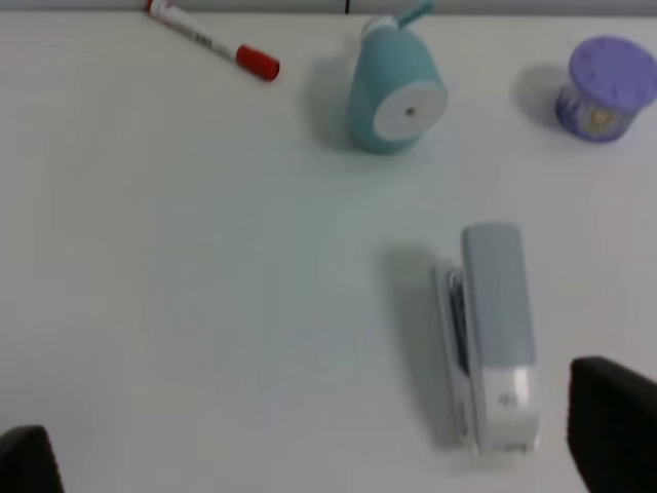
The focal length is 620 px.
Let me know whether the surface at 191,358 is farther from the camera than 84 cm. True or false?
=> false
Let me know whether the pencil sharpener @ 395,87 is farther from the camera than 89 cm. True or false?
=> false
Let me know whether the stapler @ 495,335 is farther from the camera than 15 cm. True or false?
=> true
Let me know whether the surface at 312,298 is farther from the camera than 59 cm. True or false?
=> false
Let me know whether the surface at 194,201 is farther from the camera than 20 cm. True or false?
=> true
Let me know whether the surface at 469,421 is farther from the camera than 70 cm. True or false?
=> false
